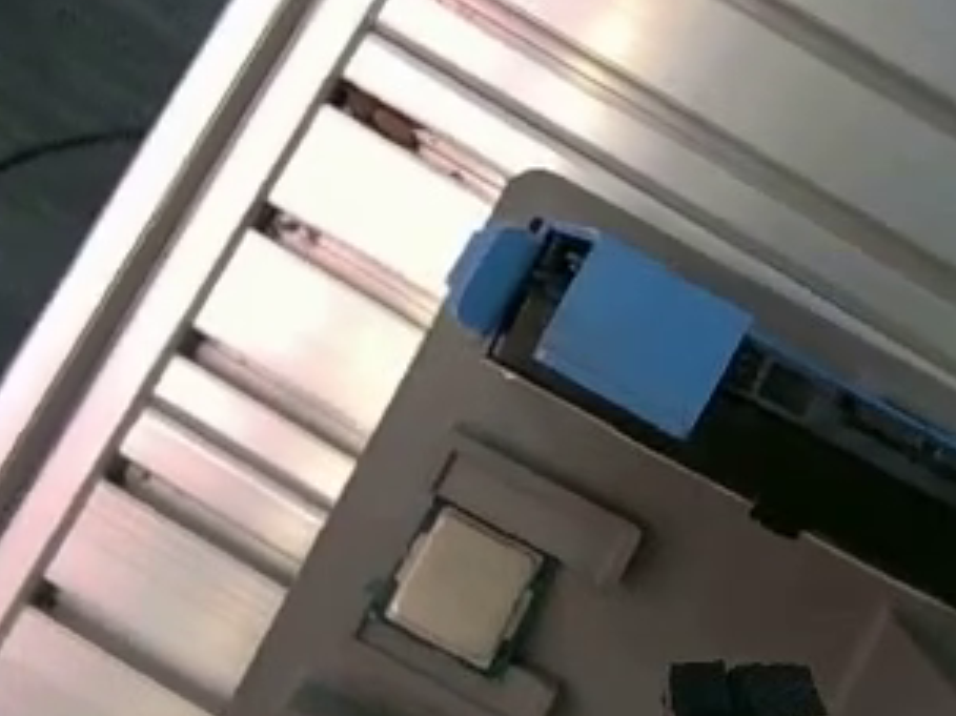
what is distance of the small square silver processor chip at pixel <465, 575> to the camera
=> 32.4 cm
Let's figure out how wide the small square silver processor chip at pixel <465, 575> is.
=> 3.3 cm
